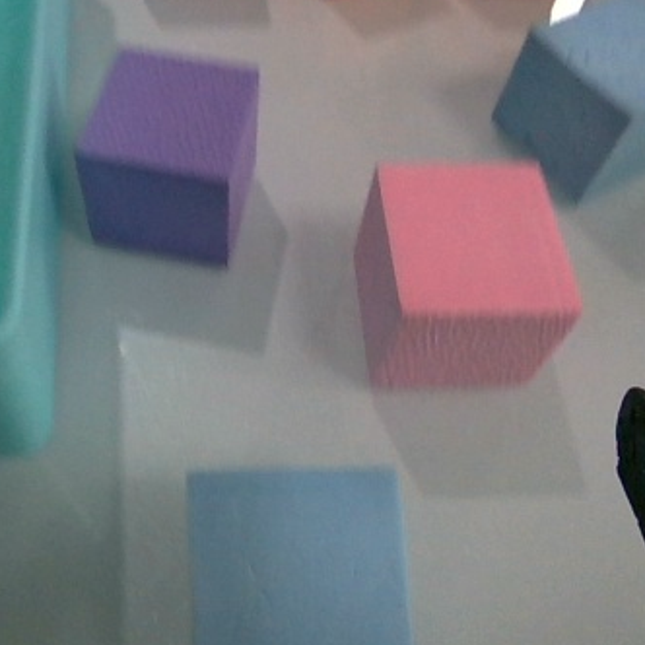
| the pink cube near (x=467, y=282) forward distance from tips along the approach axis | 13.2 cm |
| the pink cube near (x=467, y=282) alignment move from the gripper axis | right by 7.5 cm and down by 6.9 cm |
